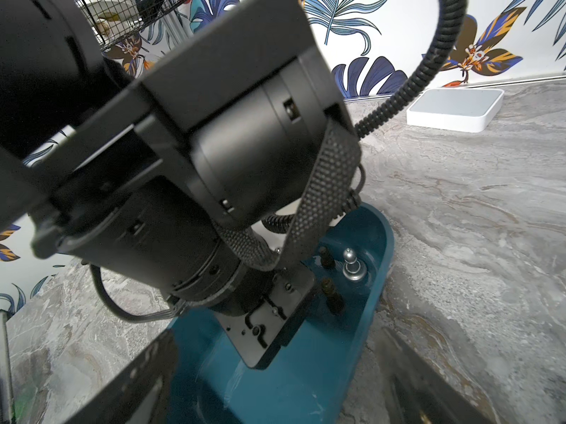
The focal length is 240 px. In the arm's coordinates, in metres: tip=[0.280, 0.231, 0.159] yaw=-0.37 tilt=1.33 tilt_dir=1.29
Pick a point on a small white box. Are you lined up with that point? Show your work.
Small white box: at (459, 109)
Spot straight below the gripper: (330, 400)
Gap right in the image: about 0.234 m
Gap up in the image: about 0.307 m
Image right, in the arm's axes = (cos(yaw), sin(yaw)) = (cos(-0.37), sin(-0.37)) = (0.932, -0.362)
Image up, in the arm's axes = (-sin(yaw), cos(yaw)) = (0.362, 0.932)
Move = gap right * image right + gap up * image up = 0.234 * (0.932, -0.362) + 0.307 * (0.362, 0.932) = (0.329, 0.201) m
Goal = tip + move = (0.280, 0.231) + (0.329, 0.201) = (0.609, 0.432) m
Distance to move = sqrt(0.329^2 + 0.201^2) = 0.386 m
Lined up (within 0.02 m)? 0.386 >= 0.02, so no
